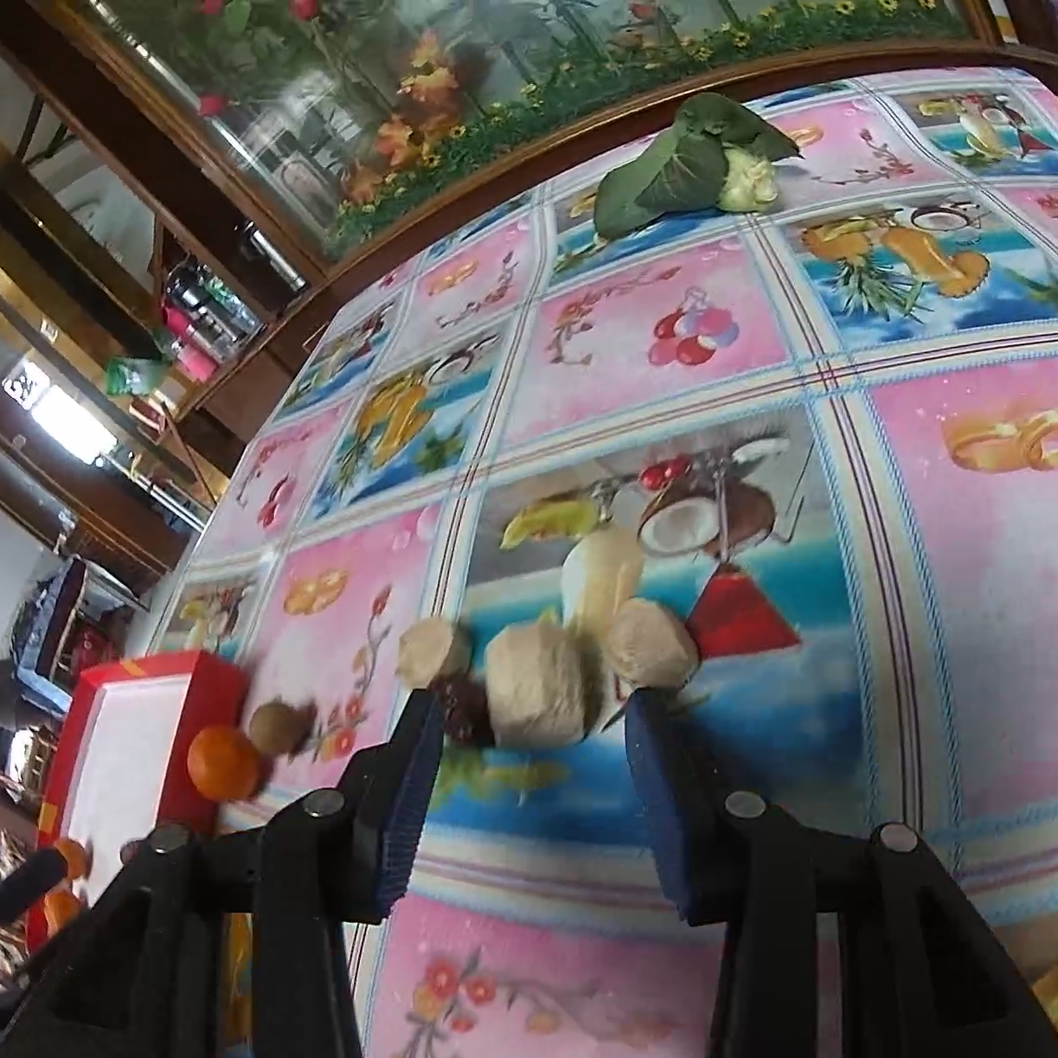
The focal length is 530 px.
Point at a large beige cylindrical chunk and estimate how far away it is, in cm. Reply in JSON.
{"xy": [537, 682], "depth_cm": 12.3}
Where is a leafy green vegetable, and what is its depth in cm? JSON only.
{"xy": [689, 164], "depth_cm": 22.2}
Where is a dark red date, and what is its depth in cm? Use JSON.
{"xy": [464, 706], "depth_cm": 14.8}
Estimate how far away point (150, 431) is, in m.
1.55
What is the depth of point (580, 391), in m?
0.21
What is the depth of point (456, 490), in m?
0.22
